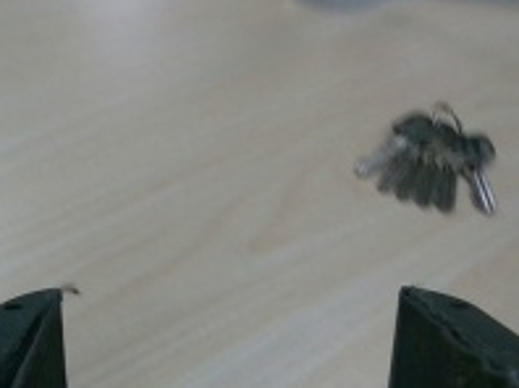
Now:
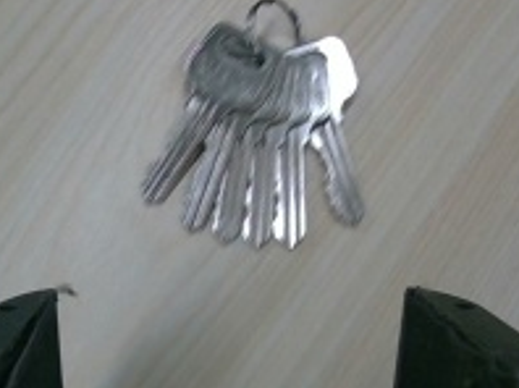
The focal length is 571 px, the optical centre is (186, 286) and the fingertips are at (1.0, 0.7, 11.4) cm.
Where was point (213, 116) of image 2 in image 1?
[409, 144]
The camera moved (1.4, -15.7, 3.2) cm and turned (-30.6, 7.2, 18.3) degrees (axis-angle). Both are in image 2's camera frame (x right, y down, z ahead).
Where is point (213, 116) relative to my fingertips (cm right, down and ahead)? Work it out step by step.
In image 1: (409, 144)
Lens distortion: small
With the camera's turn undone = (409, 144) rotated by (30.6, -7.2, -18.3) degrees = (265, -340)
Parallax in y = -340 − 116 = -456 px
Pixels from centre = -340 − 286 = -626 px
Depth = (focal length × move down − pixels from centre × move ahead) / parallax = (571 × (-15.7) − (-626) × 3.2) / (-456) = (-8964.7 − (-2003.2)) / (-456) = -6961.5 / (-456) = 15.3 cm
Right of the camera = (x − centre x) × depth / focal length = (213 − 186) × 15.3 / 571 = 0.7 cm
Down from the camera = (y − centre y) × depth / focal length = (116 − 286) × 15.3 / 571 = -4.6 cm
From the fingertips = (right, down, depth) − fingertips = (0.7, -4.6, 15.3) − (1.0, 0.7, 11.4) = (-0.3, -5.3, 3.9) cm
Between the fingers? no
